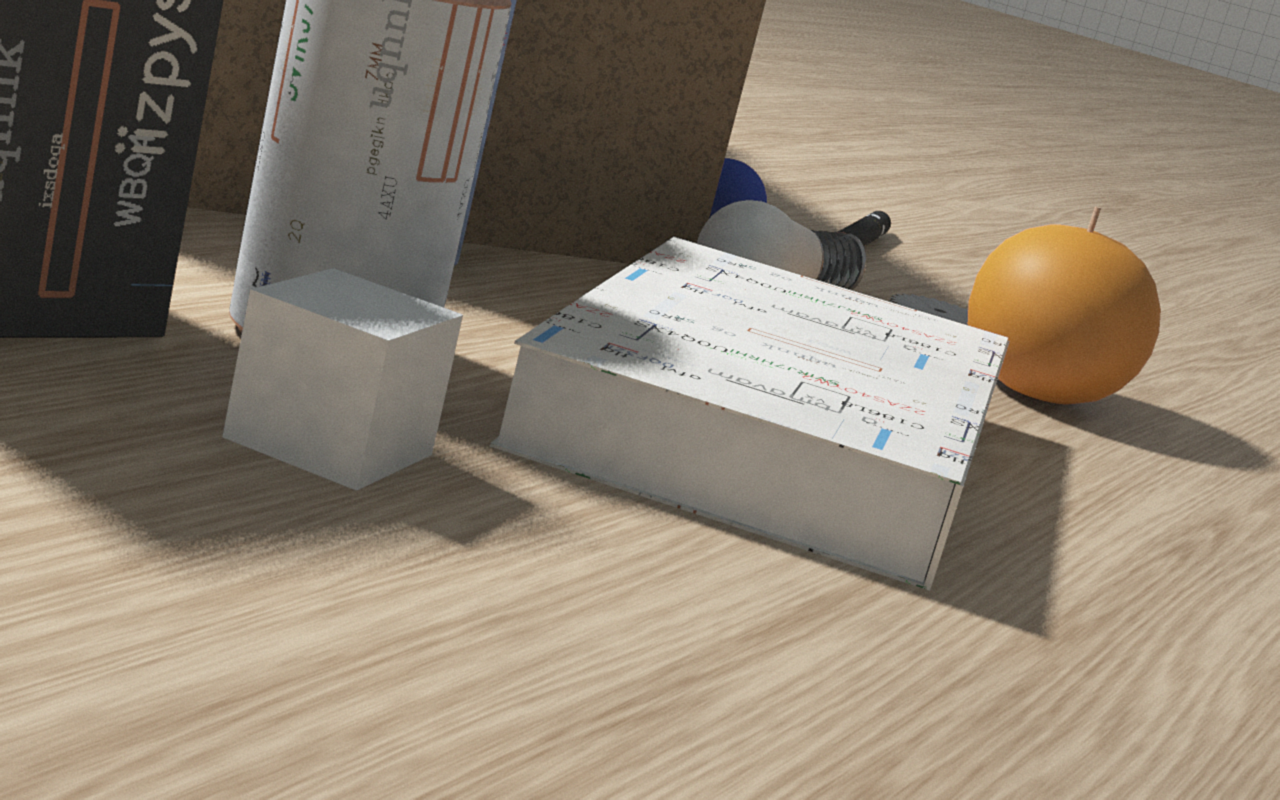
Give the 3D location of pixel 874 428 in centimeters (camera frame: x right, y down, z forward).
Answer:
(6.8, 0.8, 53.8)

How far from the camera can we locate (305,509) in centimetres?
46.7

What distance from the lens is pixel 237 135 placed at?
70.8 cm

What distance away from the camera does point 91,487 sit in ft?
1.47

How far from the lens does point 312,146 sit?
549 mm

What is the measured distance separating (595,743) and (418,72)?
0.23 m

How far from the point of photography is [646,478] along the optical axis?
21.06 inches

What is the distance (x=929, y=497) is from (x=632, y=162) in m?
0.31

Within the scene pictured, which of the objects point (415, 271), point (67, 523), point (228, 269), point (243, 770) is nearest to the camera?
point (243, 770)

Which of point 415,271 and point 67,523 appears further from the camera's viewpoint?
point 415,271

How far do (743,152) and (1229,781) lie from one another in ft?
2.46

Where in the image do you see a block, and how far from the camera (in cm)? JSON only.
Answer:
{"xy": [341, 376], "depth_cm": 48.1}

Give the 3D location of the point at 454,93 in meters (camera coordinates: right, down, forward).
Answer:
(-0.055, -0.091, 0.551)

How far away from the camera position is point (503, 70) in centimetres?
74.3

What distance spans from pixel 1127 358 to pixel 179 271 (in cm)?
35.7

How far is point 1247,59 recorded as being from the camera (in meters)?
3.04

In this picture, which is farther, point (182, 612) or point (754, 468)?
point (754, 468)

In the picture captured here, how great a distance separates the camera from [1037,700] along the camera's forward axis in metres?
0.47
